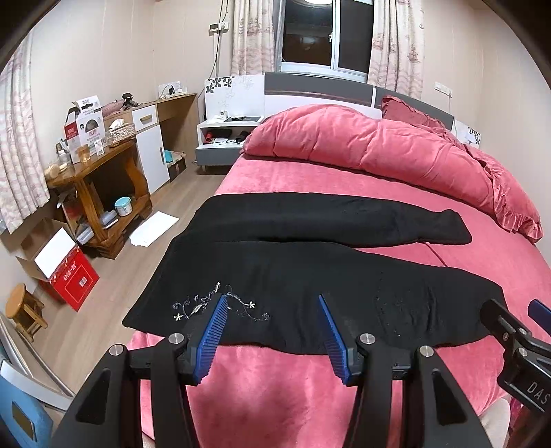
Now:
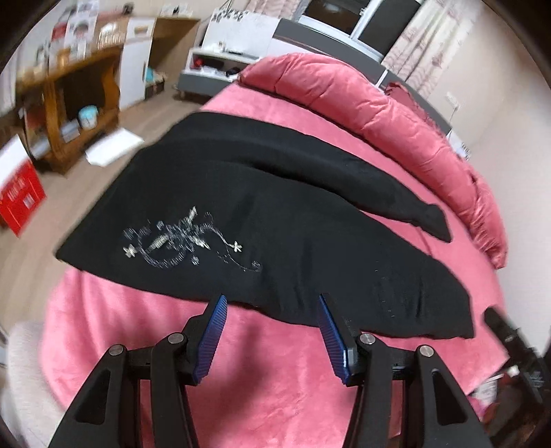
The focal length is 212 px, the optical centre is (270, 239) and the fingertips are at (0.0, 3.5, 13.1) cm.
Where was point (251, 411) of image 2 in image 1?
[266, 420]
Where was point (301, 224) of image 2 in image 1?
[299, 277]
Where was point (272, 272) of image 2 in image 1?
[277, 319]
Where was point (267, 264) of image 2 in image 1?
[274, 313]
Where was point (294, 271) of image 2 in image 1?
[295, 315]
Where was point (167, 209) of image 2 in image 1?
[197, 284]
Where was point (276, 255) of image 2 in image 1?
[281, 305]
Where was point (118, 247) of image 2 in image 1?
[170, 316]
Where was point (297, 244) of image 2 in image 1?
[297, 294]
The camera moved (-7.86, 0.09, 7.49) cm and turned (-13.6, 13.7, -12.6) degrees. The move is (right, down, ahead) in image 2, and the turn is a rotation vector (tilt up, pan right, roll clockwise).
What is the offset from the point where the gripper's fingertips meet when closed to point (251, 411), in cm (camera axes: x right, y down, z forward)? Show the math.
Match in image 1: (266, 420)
Lens distortion: too large to triangulate
Estimated depth: about 14.8 cm
Right of the camera: about -1.8 cm
Down from the camera: about 15.9 cm
From the fingertips = (right, down, depth) - fingertips = (-1.8, 15.9, 14.8) - (0.0, 3.5, 13.1) = (-1.8, 12.4, 1.7) cm
Would the fingertips close on that exact spot? no
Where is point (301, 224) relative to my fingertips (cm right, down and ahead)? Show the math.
Match in image 1: (299, 277)
Lens distortion: small
Without the rotation = (299, 277) rotated by (13.6, -13.7, 12.6) degrees = (245, 226)
Disparity in x = 245 - 301 = -56 px
Pixels from centre = 245 - 270 = -25 px
Depth = (focal length * move right - pixels from centre * move ahead) / disparity = (212 * (-7.86) - (-25) * 7.49) / (-56) = (-1666.32 - (-187.25)) / (-56) = -1479.07 / (-56) = 26.4 cm
Right of the camera = (x - centre x) * depth / focal length = (301 - 270) * 26.4 / 212 = 3.9 cm
Down from the camera = (y - centre y) * depth / focal length = (224 - 239) * 26.4 / 212 = -1.9 cm
From the fingertips = (right, down, depth) - fingertips = (3.9, -1.9, 26.4) - (0.0, 3.5, 13.1) = (3.9, -5.4, 13.3) cm
Would the fingertips close on that exact spot? no
